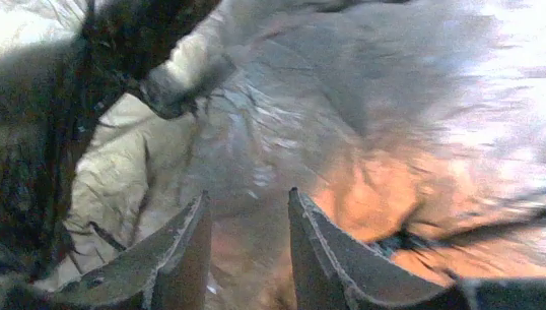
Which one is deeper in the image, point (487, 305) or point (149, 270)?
Point (149, 270)
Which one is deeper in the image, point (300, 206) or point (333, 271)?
Point (300, 206)
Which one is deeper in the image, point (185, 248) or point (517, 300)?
Point (185, 248)
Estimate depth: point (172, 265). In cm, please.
8.5 cm
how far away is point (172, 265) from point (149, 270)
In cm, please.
0.5 cm
